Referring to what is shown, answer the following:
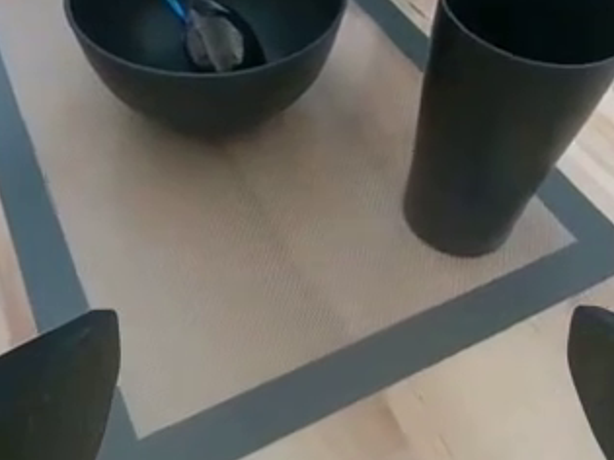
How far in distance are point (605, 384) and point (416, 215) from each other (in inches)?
9.24

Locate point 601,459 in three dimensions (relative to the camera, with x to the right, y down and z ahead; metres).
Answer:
(0.125, 0.098, 0.272)

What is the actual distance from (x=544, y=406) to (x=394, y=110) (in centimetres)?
19.7

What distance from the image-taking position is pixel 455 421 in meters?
0.278

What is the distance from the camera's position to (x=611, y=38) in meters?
0.258

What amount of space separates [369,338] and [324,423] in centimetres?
4.7

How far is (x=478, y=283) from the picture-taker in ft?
1.057

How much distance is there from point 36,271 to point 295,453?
15.6 centimetres

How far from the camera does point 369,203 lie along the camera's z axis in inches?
13.78

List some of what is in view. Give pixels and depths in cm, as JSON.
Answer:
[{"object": "bowl", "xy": [205, 104], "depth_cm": 30.8}, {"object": "cup", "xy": [517, 94], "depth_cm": 23.8}]

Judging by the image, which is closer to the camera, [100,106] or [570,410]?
[570,410]

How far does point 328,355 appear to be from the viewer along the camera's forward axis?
0.294 meters

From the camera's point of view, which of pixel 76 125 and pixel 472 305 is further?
pixel 76 125

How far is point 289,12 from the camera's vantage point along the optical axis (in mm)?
388

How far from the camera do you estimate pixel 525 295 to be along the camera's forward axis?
0.320 meters

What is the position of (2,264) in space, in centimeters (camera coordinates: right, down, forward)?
(-15.2, 1.7, 31.3)

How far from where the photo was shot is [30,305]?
30.0 centimetres

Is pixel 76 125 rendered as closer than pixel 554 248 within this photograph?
No
